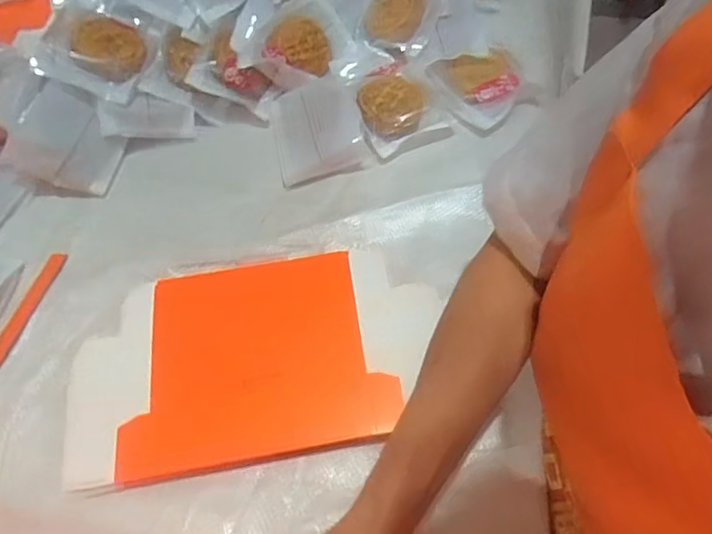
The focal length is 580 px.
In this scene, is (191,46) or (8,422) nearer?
(8,422)

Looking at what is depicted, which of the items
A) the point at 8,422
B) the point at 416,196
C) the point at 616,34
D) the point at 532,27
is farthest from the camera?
the point at 616,34

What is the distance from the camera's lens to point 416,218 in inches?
21.27

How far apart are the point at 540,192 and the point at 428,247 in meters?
0.202

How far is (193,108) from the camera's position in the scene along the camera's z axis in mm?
611

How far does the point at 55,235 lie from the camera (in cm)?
56.4

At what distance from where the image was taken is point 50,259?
544mm

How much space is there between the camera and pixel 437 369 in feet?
1.224

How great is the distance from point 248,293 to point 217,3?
1.088 feet

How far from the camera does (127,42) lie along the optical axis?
60.9 centimetres

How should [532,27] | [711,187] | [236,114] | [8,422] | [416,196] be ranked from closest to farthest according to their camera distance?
1. [711,187]
2. [8,422]
3. [416,196]
4. [236,114]
5. [532,27]

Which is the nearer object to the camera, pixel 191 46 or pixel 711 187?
pixel 711 187

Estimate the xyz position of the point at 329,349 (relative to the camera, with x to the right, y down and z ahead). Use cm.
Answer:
(-2.2, 6.9, 48.9)

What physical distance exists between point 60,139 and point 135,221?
0.345ft

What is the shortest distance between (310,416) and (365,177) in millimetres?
237

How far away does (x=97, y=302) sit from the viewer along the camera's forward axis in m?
0.522

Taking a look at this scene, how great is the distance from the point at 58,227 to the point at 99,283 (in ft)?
0.270

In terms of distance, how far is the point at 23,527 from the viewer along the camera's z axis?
1.410 feet

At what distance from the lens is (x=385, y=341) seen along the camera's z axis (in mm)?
473

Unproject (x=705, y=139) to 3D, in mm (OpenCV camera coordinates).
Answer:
(130, -48, 208)

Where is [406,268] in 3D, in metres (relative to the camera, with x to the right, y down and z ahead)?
(0.046, 0.001, 0.523)

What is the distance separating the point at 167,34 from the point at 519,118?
0.381 meters

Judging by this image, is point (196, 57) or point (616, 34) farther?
point (616, 34)
